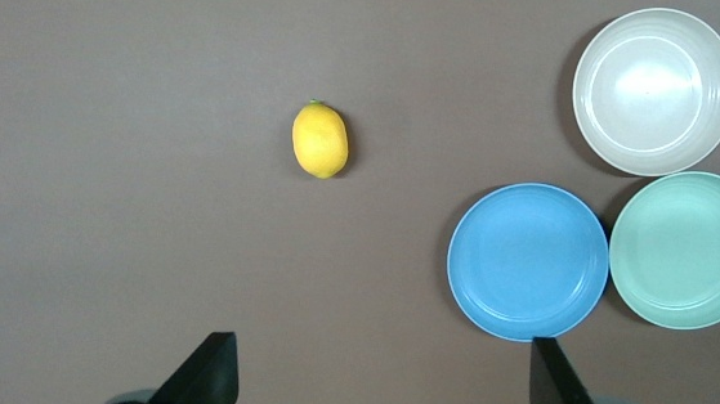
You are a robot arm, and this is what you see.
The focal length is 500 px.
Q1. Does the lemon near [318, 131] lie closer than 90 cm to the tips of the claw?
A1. Yes

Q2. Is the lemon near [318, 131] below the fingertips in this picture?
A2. No

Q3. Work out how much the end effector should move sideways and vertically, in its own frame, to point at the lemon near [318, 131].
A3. 9.9 cm left and 7.3 cm up

